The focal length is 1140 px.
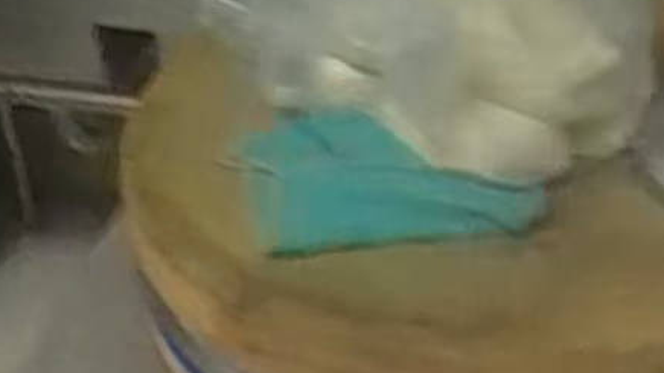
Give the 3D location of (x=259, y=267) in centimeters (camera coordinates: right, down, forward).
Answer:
(-4.0, 4.5, 64.1)

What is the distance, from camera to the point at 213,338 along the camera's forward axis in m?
0.628

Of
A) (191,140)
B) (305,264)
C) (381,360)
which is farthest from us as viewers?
(191,140)

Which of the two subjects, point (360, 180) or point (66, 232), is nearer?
point (360, 180)

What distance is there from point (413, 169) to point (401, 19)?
0.338ft

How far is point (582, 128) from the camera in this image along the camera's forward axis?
67.1 centimetres

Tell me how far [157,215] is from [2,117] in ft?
4.141

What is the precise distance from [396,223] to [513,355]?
0.117 m

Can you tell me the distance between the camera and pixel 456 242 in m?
0.639

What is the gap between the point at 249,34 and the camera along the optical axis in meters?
0.755

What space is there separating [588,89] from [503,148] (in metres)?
0.065

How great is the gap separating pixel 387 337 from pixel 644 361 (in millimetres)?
128

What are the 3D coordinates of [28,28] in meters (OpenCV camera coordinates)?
(-0.354, -0.185, 1.342)

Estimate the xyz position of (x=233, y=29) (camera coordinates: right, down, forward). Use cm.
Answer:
(-6.7, -10.7, 78.0)

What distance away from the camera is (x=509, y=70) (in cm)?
63.8

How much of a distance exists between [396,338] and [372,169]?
121 mm

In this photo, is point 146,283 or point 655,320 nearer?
point 655,320

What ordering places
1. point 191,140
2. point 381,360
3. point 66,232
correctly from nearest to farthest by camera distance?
1. point 381,360
2. point 191,140
3. point 66,232

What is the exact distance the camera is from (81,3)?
1.278 m

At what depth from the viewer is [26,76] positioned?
137.1cm

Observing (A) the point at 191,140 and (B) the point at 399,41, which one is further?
(A) the point at 191,140

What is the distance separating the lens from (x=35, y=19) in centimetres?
133.1

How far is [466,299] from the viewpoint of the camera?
59.7cm
